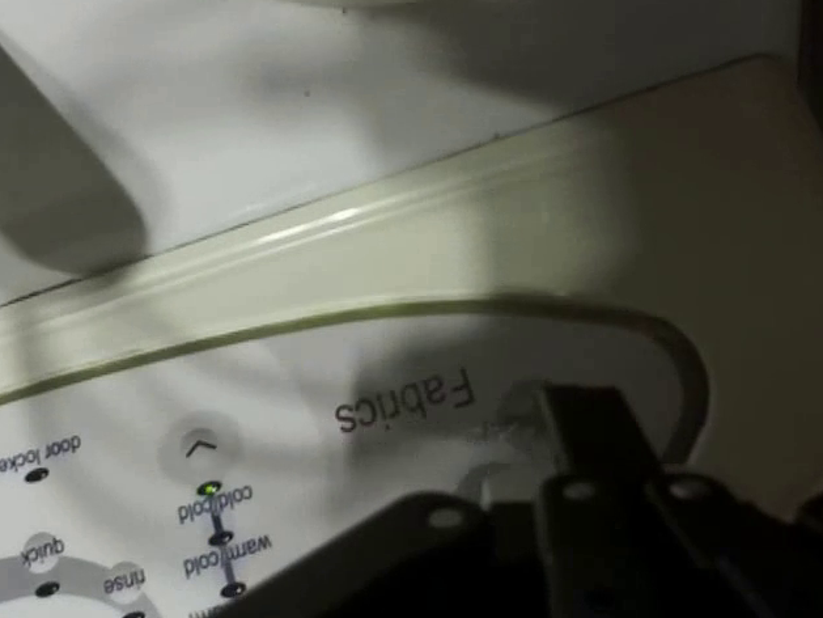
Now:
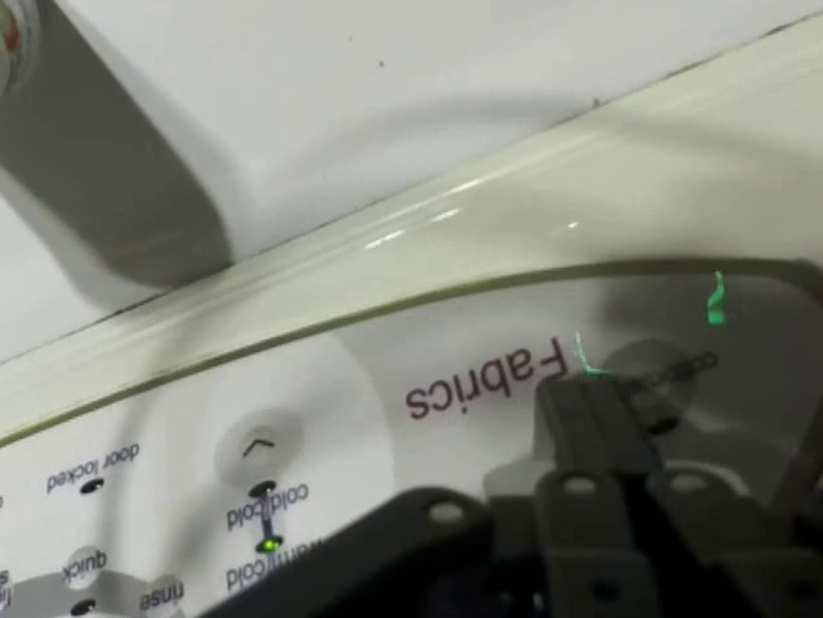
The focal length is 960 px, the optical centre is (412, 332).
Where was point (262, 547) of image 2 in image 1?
[214, 541]
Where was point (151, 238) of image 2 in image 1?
[69, 232]
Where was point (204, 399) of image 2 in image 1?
[140, 397]
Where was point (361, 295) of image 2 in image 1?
[284, 305]
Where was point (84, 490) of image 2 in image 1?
[29, 478]
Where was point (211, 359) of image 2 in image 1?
[141, 355]
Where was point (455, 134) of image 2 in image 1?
[369, 154]
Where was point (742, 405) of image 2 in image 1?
hidden
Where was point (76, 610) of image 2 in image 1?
[41, 592]
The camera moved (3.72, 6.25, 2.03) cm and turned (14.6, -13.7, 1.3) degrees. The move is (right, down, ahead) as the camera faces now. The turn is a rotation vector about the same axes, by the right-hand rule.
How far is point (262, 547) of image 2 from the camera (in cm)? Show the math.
Match in image 1: (214, 541)
Lens distortion: small
Without the rotation = (214, 541) rotated by (-14.6, 13.7, -1.3) degrees = (448, 814)
Shift in y = 814 − 547 = 267 px
Pixels from centre = 814 − 332 = 482 px
Depth = (focal length × move down − pixels from centre × move ahead) ÷ shift = (960 × 6.25 − 482 × 2.03) ÷ 267 = (6000 − 978.46) ÷ 267 = 5021.54 ÷ 267 = 18.8 cm
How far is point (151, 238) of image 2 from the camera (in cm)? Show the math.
Match in image 1: (69, 232)
Lens distortion: small
Without the rotation = (69, 232) rotated by (-14.6, 13.7, -1.3) degrees = (312, 483)
Shift in y = 483 − 238 = 245 px
Pixels from centre = 483 − 332 = 151 px
Depth = (focal length × move down − pixels from centre × move ahead) ÷ shift = (960 × 6.25 − 151 × 2.03) ÷ 245 = (6000 − 306.53) ÷ 245 = 5693.47 ÷ 245 = 23.2 cm
